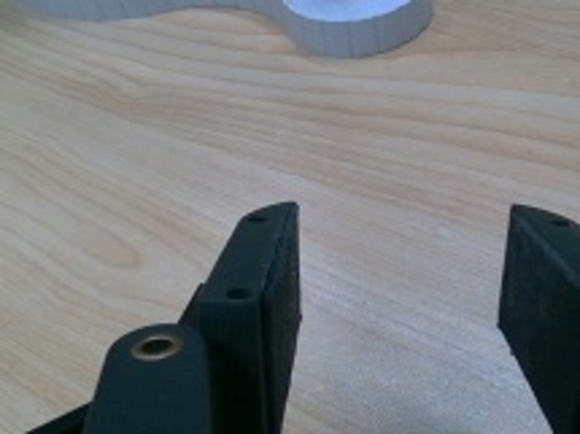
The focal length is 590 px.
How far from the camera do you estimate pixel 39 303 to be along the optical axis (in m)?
0.170

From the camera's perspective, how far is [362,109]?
0.199m

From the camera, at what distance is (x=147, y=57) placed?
244 millimetres

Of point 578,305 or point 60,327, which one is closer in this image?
point 578,305

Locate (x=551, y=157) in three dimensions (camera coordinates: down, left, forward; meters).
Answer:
(-0.018, -0.078, 0.168)

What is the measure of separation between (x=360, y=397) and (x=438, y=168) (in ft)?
0.248

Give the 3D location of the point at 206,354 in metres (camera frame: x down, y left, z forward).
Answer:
(0.017, 0.010, 0.071)

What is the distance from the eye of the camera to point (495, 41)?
0.688ft

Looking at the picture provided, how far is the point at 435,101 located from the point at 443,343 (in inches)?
3.59

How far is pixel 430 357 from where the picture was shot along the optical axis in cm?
13.5

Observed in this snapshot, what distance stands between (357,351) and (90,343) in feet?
0.229

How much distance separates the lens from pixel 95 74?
243 mm

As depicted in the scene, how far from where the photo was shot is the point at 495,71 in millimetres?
199

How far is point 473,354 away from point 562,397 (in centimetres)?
5.9

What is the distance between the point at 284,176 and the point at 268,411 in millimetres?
113

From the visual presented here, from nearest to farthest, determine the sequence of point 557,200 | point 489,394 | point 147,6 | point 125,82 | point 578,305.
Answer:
1. point 578,305
2. point 489,394
3. point 557,200
4. point 125,82
5. point 147,6

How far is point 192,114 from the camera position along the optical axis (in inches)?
8.41

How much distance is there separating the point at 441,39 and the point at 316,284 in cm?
11.6

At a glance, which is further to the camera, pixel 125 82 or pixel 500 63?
pixel 125 82

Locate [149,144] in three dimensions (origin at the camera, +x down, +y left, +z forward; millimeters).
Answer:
(-25, 47, 208)

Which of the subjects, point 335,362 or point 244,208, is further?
point 244,208

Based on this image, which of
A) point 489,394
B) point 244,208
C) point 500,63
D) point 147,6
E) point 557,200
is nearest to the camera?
point 489,394

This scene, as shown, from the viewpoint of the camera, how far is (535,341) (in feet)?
0.279
